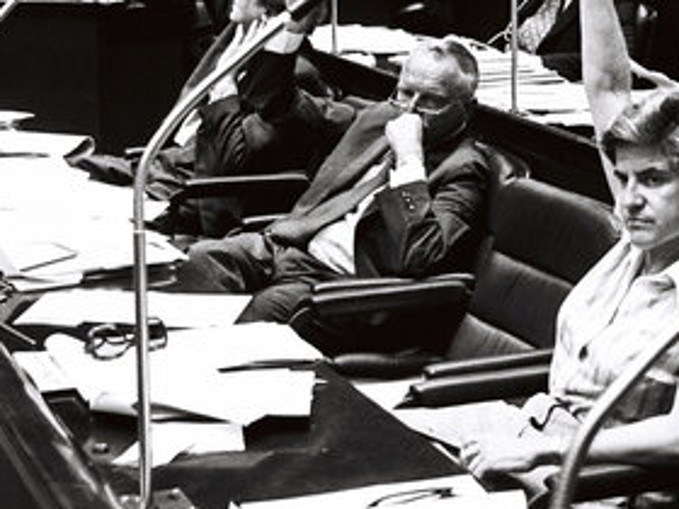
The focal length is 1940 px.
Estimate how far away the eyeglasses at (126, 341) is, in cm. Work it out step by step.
Opposite edges: (85, 343), (168, 335)
True size ≈ 12.4 cm
Size in the image = sqrt((168 - 85)^2 + (343 - 335)^2) = 83 px
Distance from the camera = focal length * true size / size in the image = 1940 * 12.4 / 83 = 289.8 cm
